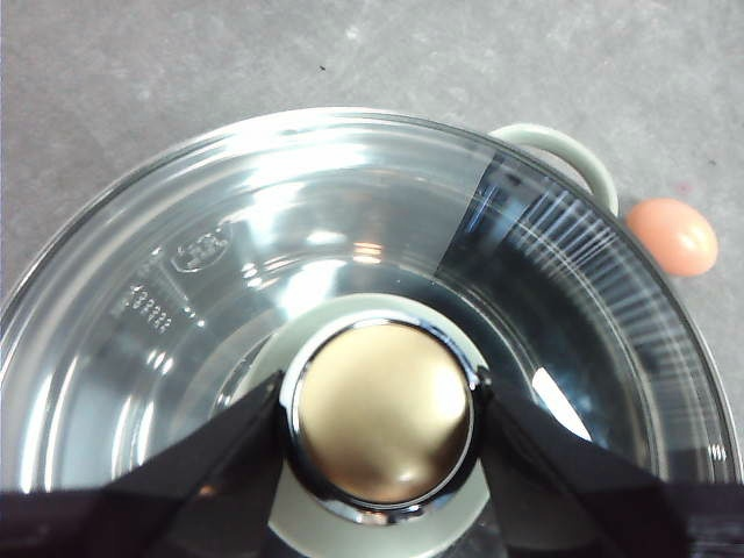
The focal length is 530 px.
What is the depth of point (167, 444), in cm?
22.1
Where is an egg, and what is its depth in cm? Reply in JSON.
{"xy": [670, 227], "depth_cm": 33.8}
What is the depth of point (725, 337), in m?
0.351
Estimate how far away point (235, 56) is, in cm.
38.1
